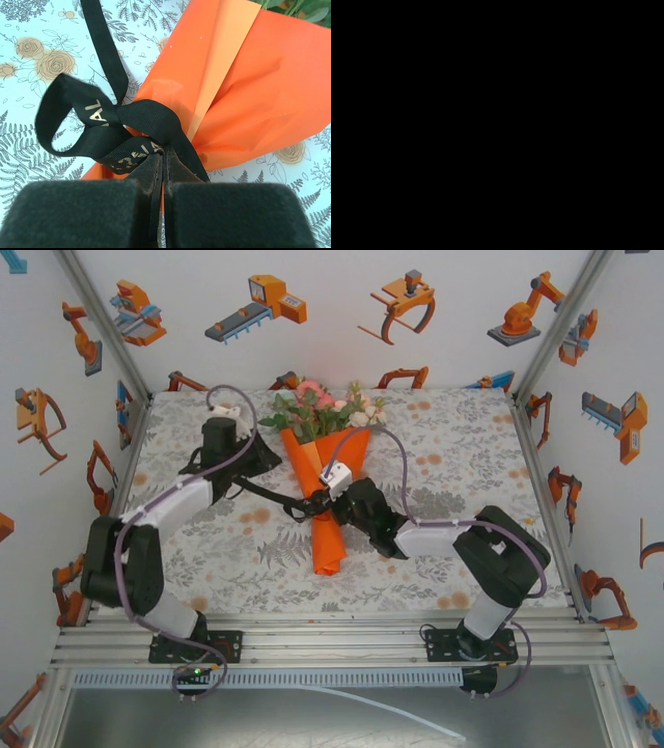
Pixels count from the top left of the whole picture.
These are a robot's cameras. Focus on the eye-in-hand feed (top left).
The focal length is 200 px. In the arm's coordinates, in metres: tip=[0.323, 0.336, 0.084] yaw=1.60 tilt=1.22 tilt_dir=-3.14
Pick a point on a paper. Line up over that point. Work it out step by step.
Paper: pixel (269, 88)
Going straight down, the gripper lands at: (164, 149)
Offset right in the image ≈ 0.095 m
Offset up in the image ≈ 0.060 m
Image right, in the arm's axes = (cos(yaw), sin(yaw)) = (cos(1.60), sin(1.60)) = (-0.029, 1.000)
Image up, in the arm's axes = (-sin(yaw), cos(yaw)) = (-1.000, -0.029)
Move = offset right * image right + offset up * image up = 0.095 * (-0.029, 1.000) + 0.060 * (-1.000, -0.029) = (-0.063, 0.093) m
New position = tip + move = (0.323, 0.336) + (-0.063, 0.093) = (0.260, 0.429) m
Distance to move = sqrt((-0.063)^2 + 0.093^2) = 0.112 m
Lined up before the move (within 0.02 m)? 0.112 >= 0.02, so no
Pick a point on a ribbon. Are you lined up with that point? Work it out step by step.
Ribbon: pixel (104, 52)
Going straight down, the gripper lands at: (164, 149)
Offset right in the image ≈ -0.072 m
Offset up in the image ≈ 0.136 m
Image right, in the arm's axes = (cos(yaw), sin(yaw)) = (cos(1.60), sin(1.60)) = (-0.029, 1.000)
Image up, in the arm's axes = (-sin(yaw), cos(yaw)) = (-1.000, -0.029)
Move = offset right * image right + offset up * image up = -0.072 * (-0.029, 1.000) + 0.136 * (-1.000, -0.029) = (-0.134, -0.076) m
New position = tip + move = (0.323, 0.336) + (-0.134, -0.076) = (0.189, 0.260) m
Distance to move = sqrt((-0.134)^2 + (-0.076)^2) = 0.154 m
Lined up (within 0.02 m)? 0.154 >= 0.02, so no
